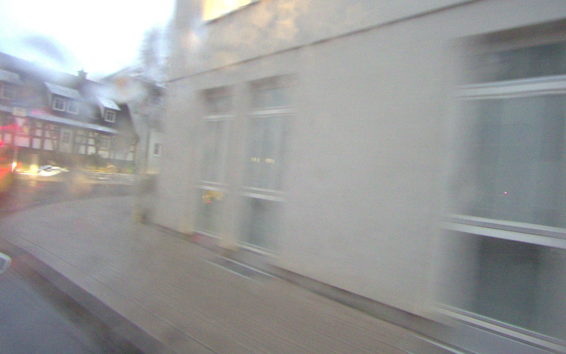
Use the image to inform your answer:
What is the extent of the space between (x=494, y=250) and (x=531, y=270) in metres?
0.31

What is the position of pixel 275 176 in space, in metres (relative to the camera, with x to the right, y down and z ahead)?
(-0.14, -0.13, 4.76)

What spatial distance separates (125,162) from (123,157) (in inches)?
21.9

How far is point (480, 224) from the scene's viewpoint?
2.84m

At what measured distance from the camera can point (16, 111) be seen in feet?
50.5

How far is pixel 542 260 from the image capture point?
2714mm

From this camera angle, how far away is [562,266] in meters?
2.59

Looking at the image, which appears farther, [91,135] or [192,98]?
[91,135]

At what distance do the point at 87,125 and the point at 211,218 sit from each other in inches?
1065

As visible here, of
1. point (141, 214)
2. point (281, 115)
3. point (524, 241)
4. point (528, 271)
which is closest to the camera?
point (524, 241)

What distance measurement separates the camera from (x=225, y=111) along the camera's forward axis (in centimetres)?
533

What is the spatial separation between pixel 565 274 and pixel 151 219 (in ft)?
21.8

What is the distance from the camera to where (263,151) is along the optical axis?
15.9 ft

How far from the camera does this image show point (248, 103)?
4831 millimetres

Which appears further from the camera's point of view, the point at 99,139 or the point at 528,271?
the point at 99,139

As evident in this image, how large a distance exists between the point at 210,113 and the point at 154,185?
2864 millimetres

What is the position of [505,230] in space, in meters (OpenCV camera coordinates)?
(2.05, 0.41, 2.70)

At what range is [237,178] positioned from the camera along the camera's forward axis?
15.8 feet

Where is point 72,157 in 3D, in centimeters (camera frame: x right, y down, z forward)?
(-1822, -223, 2507)

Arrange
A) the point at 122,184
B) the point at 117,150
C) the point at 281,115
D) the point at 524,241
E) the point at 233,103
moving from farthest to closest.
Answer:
the point at 117,150
the point at 122,184
the point at 233,103
the point at 281,115
the point at 524,241

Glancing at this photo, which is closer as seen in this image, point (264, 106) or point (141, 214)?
point (264, 106)

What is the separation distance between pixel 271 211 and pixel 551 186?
10.6 ft

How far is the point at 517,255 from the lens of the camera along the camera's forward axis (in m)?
2.80
